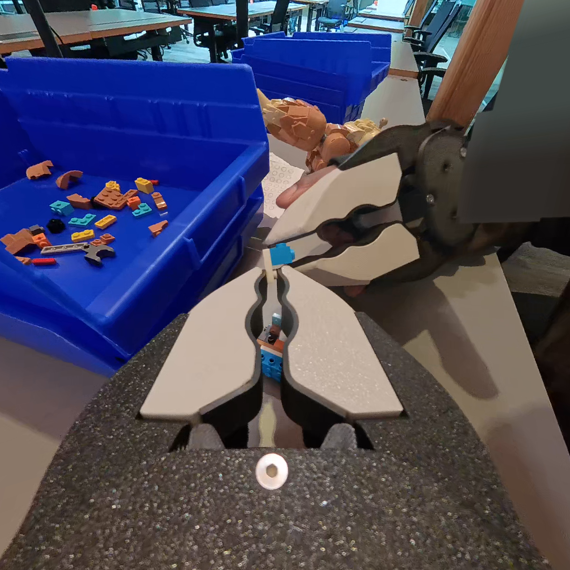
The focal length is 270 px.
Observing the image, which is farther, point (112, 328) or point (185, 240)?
point (185, 240)

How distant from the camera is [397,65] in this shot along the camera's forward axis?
4.679 ft

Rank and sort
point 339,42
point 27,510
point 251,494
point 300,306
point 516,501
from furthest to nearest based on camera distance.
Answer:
point 339,42
point 516,501
point 27,510
point 300,306
point 251,494

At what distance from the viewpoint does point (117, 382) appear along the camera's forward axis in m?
0.07

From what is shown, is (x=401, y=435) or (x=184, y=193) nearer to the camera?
(x=401, y=435)

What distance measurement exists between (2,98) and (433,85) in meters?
3.05

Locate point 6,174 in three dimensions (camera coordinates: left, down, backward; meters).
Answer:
(0.299, -0.118, -0.276)

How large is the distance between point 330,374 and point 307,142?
0.34 metres

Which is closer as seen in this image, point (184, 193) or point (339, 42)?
point (184, 193)

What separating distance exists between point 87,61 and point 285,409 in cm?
31.9

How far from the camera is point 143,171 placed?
0.912 feet

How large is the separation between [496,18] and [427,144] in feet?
5.00

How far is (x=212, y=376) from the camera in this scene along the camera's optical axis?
71 mm

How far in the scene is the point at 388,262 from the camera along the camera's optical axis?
0.16 meters

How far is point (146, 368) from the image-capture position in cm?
7.3

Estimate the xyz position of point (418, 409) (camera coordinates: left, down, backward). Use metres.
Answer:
(-0.032, 0.030, -0.065)

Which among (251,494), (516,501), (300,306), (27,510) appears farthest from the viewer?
(516,501)

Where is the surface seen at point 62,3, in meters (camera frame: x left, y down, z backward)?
(1.770, -2.230, -2.086)

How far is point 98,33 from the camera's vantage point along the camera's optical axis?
157.5 cm

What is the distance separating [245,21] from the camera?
111.6 centimetres

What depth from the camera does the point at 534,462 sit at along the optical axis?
0.592ft

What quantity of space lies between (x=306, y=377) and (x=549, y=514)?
20.7cm

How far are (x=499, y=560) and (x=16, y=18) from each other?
2.88 meters
